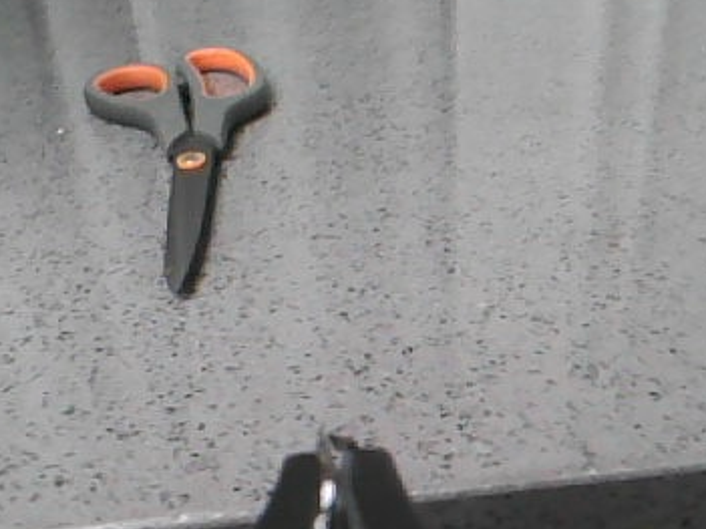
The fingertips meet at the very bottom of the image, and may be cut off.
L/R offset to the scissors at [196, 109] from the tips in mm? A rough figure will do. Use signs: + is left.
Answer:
56
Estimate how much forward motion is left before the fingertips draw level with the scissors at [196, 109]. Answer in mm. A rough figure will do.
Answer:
305
